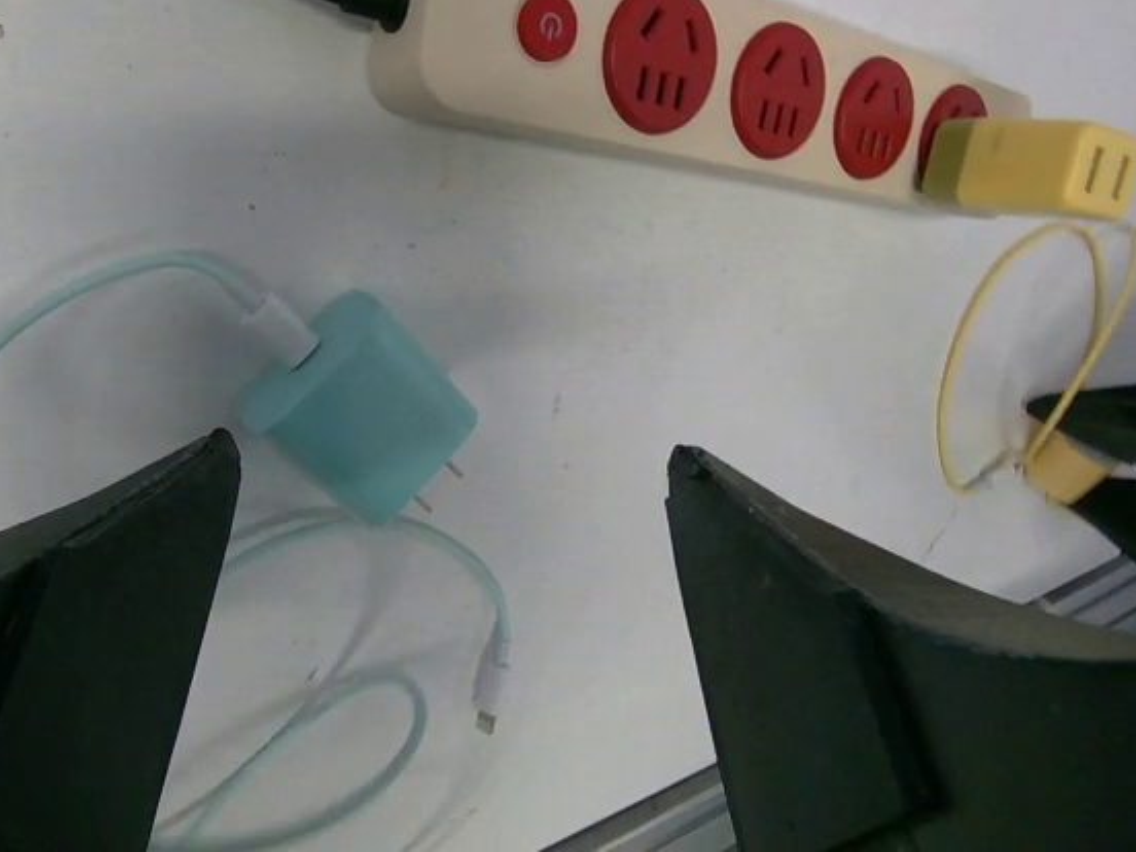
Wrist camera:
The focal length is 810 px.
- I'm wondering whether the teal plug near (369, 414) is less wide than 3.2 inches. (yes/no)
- Yes
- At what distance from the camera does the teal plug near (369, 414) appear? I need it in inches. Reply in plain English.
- About 7.5 inches.
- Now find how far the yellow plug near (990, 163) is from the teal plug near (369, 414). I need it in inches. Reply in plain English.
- 8.0 inches
